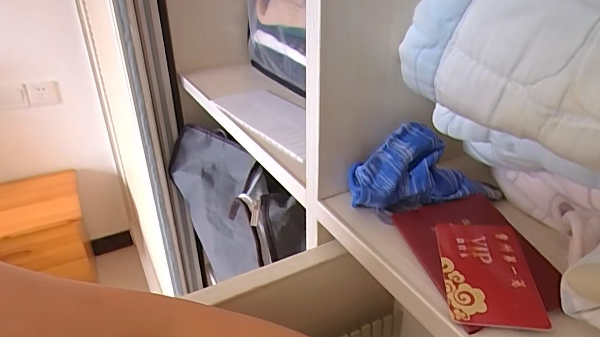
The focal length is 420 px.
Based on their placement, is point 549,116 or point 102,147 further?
point 102,147

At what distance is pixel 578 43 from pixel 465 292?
0.159m

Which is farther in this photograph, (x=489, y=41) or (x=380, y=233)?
(x=380, y=233)

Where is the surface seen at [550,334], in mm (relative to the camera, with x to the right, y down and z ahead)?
(141, 93, 234)

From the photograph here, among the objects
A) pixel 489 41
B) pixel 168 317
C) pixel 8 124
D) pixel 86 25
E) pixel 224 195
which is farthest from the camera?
pixel 8 124

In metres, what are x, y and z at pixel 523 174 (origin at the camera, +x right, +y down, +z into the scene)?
(0.175, 0.004, 0.326)

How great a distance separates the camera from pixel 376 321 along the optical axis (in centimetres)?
40.2

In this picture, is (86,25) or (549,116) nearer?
(549,116)

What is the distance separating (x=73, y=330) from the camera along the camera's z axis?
0.210 meters

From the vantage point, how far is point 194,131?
2.434 feet

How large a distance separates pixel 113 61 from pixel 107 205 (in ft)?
2.197

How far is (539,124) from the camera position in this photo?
0.552ft

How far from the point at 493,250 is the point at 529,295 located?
38 millimetres

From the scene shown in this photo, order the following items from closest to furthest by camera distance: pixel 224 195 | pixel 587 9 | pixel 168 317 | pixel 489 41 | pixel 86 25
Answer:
pixel 587 9
pixel 489 41
pixel 168 317
pixel 224 195
pixel 86 25

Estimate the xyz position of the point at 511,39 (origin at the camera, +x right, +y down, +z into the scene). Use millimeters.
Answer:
(86, -52, 168)

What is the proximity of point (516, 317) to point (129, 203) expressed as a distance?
1643mm

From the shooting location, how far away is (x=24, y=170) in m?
1.526

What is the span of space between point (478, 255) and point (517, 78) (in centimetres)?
15.1

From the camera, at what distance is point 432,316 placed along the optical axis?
0.829 feet

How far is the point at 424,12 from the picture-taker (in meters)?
0.195

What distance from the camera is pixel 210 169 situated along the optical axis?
732mm

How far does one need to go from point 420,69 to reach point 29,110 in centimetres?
160.8

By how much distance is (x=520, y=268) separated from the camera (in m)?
0.271
